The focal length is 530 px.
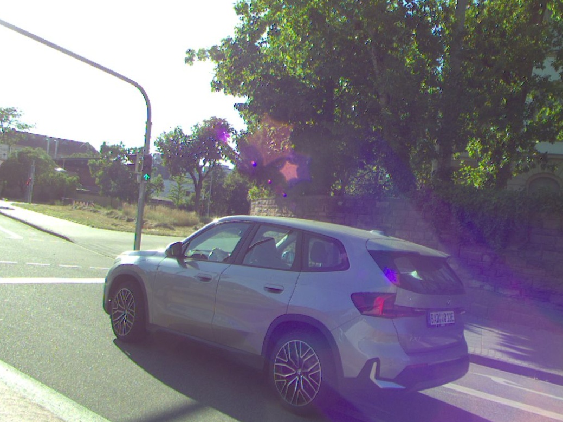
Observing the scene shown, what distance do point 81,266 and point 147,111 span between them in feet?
19.7

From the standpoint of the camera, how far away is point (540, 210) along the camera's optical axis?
10177mm

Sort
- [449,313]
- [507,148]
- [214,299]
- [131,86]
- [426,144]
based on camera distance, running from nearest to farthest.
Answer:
[449,313]
[214,299]
[426,144]
[507,148]
[131,86]

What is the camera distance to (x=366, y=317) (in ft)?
13.5

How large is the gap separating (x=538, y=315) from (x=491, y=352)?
9.62 ft

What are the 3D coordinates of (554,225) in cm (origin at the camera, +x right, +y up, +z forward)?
(528, -26, 1003)

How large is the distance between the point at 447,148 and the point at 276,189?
22.5 feet

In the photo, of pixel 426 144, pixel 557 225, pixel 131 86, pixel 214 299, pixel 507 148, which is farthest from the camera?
pixel 131 86

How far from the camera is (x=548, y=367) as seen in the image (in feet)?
23.6

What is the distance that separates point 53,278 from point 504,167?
12.6 meters

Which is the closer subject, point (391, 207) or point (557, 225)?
point (557, 225)

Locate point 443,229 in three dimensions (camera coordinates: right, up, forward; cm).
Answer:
(367, -40, 1187)

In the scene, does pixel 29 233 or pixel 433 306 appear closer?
pixel 433 306

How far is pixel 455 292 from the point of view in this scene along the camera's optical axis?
4.32 meters

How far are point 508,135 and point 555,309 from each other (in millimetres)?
7007

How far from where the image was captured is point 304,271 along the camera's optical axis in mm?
4563

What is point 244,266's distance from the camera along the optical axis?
16.9ft

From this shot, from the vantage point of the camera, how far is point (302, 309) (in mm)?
4469

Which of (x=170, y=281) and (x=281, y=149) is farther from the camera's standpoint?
(x=281, y=149)

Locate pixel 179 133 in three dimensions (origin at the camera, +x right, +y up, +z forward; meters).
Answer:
(-10.78, 7.94, 58.50)

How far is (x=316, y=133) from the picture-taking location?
692 inches

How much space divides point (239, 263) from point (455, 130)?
8180 millimetres

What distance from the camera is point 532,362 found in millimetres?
7373
